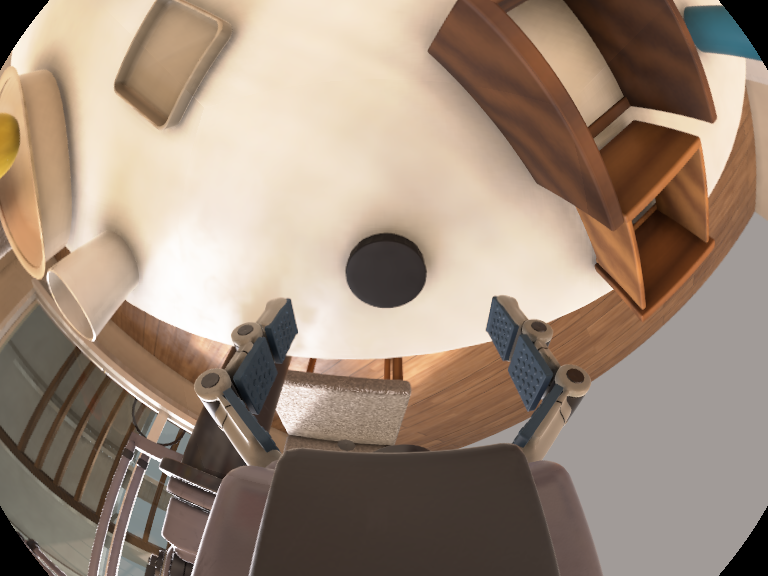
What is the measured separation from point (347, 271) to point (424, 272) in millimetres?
56

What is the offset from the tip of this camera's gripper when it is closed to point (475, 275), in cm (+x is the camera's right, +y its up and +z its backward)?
(7.0, 2.4, -6.9)

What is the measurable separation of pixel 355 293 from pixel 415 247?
0.191 ft

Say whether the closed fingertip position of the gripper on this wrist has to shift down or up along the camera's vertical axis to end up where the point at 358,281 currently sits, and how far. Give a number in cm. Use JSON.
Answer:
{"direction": "up", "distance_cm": 1.9}

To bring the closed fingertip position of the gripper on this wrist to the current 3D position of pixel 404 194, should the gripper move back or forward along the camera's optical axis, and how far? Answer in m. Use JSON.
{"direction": "forward", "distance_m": 0.033}

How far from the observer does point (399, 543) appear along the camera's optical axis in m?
0.02

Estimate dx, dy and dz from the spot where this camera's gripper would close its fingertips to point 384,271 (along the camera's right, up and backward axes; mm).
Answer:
(-4, 26, -54)

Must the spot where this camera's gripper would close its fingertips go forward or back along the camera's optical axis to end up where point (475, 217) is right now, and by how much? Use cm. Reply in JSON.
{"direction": "forward", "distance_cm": 4.0}

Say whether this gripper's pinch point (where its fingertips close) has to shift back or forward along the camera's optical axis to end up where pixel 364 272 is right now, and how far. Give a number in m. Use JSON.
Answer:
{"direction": "forward", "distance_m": 0.054}

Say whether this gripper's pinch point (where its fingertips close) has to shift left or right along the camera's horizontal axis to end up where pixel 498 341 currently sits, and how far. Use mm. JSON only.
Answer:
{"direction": "right", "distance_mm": 54}

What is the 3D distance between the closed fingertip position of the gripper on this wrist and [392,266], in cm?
5.9

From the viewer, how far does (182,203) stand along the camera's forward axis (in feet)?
0.56

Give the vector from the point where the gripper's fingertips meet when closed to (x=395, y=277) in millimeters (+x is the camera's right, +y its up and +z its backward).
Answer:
(4, 22, -56)

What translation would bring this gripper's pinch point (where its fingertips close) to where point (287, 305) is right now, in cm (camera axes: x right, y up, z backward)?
(-5.4, 0.5, 0.9)

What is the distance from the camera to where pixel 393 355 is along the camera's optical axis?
0.27 metres

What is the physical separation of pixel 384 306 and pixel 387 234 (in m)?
0.06

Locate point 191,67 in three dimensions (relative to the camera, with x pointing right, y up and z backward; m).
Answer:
(-0.137, 0.156, -0.106)

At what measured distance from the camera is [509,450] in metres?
0.03

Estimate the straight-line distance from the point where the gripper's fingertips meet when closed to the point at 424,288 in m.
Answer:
0.08

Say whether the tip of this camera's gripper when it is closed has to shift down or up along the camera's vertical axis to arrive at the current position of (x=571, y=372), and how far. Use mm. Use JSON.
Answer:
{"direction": "down", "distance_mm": 17}
